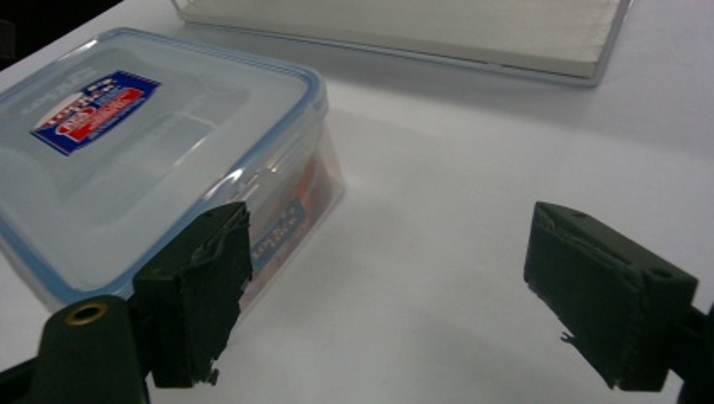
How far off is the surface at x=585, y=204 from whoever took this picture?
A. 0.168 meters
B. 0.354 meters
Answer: A
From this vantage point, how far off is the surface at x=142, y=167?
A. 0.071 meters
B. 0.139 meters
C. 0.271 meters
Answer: B
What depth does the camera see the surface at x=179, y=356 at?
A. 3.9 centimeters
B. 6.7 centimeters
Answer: B
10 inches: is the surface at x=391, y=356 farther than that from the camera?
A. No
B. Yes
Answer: A
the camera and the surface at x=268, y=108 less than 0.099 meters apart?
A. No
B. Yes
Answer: A
